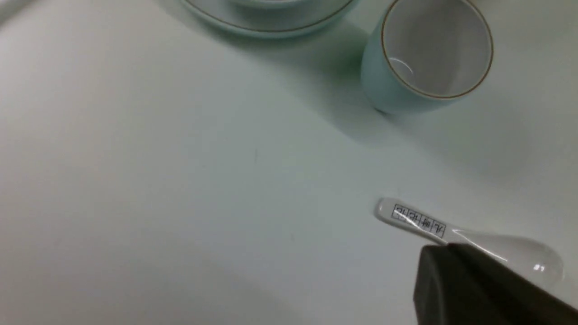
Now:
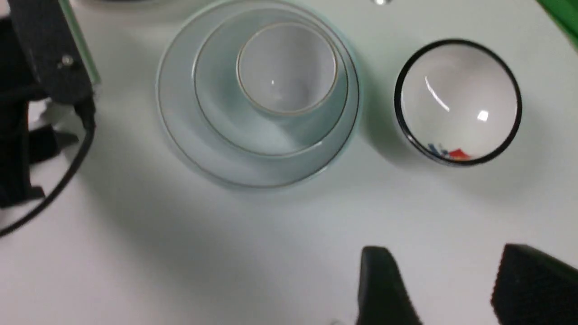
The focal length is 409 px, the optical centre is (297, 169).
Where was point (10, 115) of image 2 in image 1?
moved
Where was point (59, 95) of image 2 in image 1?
moved
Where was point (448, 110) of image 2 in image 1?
out of view
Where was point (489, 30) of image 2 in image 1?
out of view
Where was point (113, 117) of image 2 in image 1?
out of view
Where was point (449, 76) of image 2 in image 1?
out of view
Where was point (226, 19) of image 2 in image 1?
out of view
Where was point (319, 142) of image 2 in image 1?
out of view
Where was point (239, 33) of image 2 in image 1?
out of view
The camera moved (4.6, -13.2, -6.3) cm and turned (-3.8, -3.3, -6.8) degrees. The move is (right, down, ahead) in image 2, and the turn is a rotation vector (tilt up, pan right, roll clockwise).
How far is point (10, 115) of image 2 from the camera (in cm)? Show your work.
Match in image 1: it moved, so can't triangulate
Estimated depth ≈ 25.3 cm
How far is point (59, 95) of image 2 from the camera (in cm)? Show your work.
Match in image 1: it moved, so can't triangulate
Estimated depth ≈ 22.4 cm
